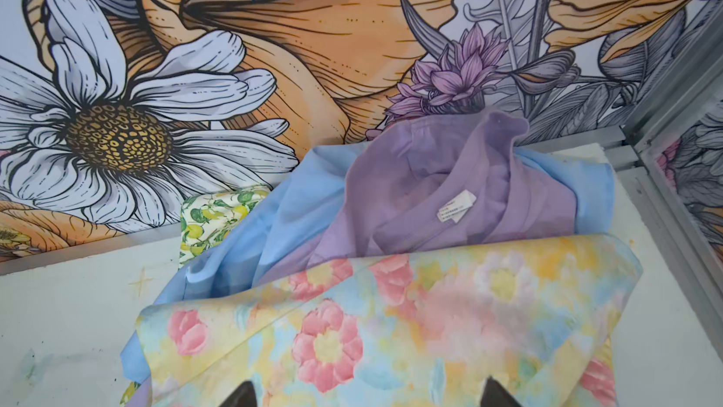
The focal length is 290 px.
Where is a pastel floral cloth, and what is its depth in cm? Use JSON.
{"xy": [365, 336], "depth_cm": 18.7}
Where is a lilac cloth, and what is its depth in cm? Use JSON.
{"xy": [433, 168], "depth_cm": 29.6}
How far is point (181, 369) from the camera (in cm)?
19.6
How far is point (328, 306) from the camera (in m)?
0.187
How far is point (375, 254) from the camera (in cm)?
20.6
